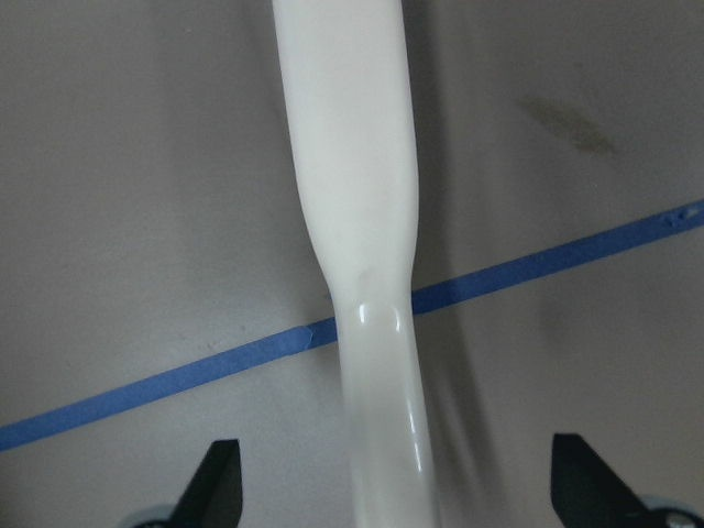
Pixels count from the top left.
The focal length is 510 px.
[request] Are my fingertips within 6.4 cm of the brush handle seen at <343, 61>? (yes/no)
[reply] no
